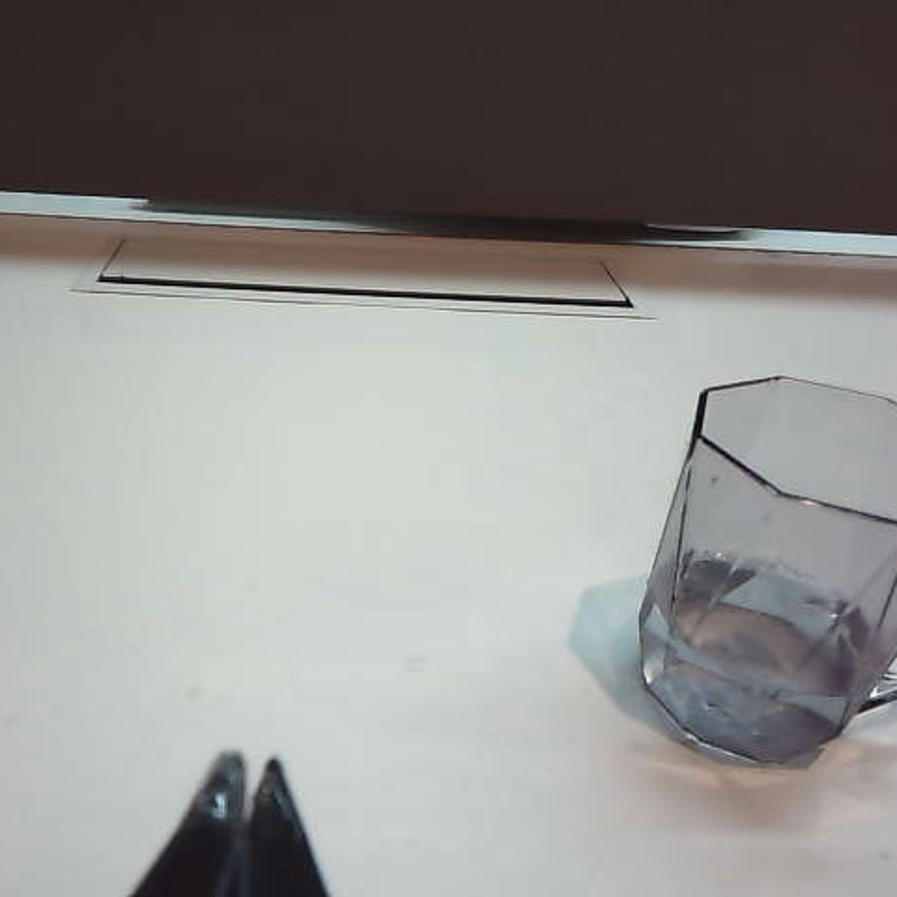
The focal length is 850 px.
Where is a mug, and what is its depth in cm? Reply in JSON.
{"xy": [778, 615], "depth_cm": 23.9}
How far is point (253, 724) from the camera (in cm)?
27.9
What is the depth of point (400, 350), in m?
0.526
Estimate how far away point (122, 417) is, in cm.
44.3
